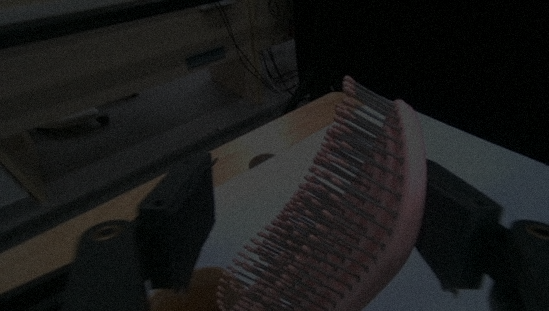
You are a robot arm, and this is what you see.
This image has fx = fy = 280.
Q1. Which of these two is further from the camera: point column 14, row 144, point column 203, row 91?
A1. Point column 203, row 91

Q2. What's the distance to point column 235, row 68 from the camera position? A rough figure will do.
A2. 1.8m

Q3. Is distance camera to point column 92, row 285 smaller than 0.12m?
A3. Yes

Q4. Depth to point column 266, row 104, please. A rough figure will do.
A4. 1.8m

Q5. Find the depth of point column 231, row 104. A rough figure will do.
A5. 1.8m

